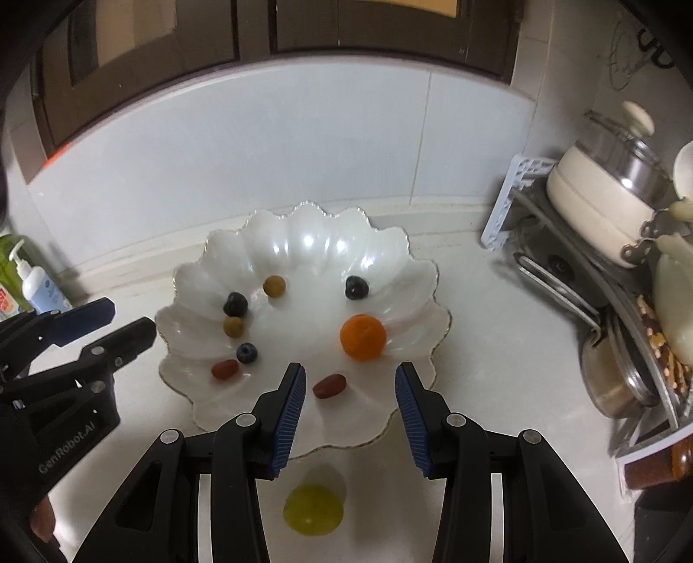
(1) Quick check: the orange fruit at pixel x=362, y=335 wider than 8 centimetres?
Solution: no
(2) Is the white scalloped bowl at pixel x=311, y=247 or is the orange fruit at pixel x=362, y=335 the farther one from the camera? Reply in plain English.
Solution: When the white scalloped bowl at pixel x=311, y=247 and the orange fruit at pixel x=362, y=335 are compared by camera distance, the farther is the white scalloped bowl.
